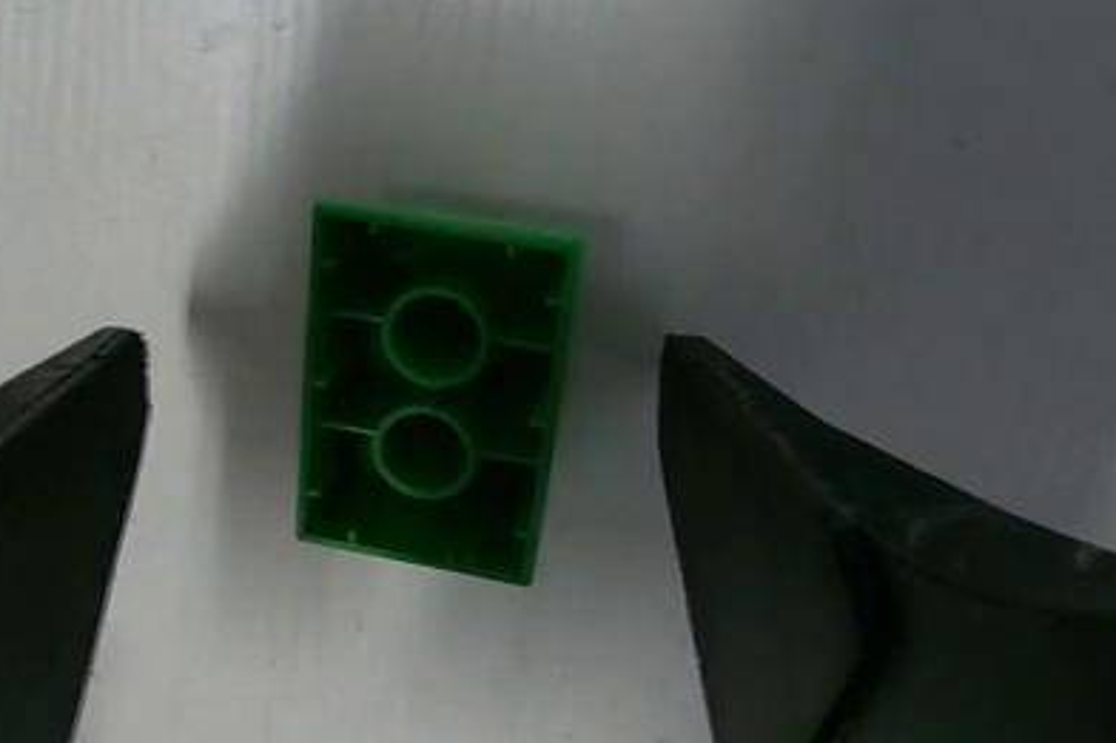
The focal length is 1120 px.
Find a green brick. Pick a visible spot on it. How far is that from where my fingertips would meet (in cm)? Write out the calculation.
Where the fingertips would meet: at (396, 359), depth: about 14.9 cm
Green brick: at (437, 314), depth: about 14.0 cm
Ahead = object depth - fingertip depth = 14.0 - 14.9 = -0.9 cm
Right of the fingertips: about 0.5 cm
Down from the fingertips: about -0.7 cm
Total distance = sqrt(ahead^2 + right^2 + down^2) = sqrt((-0.9)^2 + 0.5^2 + (-0.7)^2) = 1.2 cm
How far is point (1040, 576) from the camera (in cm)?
6.8
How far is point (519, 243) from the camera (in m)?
0.129
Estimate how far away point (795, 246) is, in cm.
14.4
